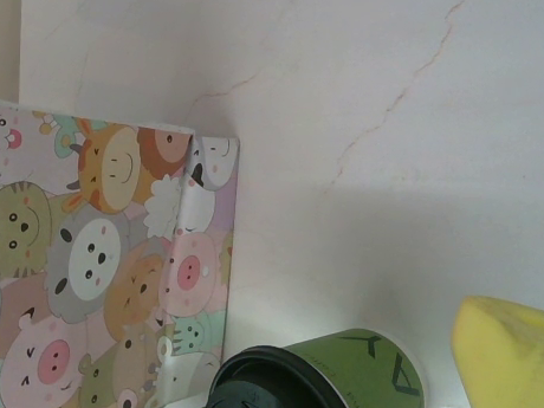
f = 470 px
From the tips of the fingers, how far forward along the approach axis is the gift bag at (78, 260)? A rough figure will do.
About 0.14 metres, forward only.
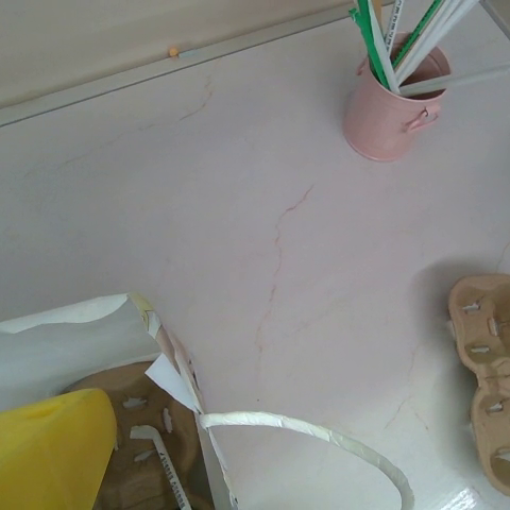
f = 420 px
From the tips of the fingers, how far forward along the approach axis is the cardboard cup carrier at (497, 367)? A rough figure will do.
About 0.26 metres, forward only.
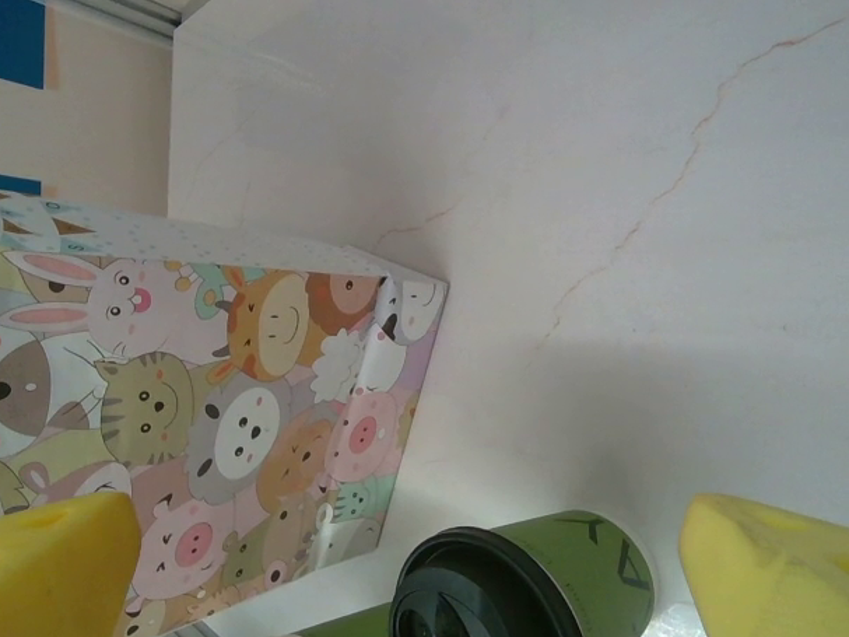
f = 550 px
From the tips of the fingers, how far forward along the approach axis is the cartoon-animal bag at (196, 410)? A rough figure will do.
About 0.14 metres, forward only.
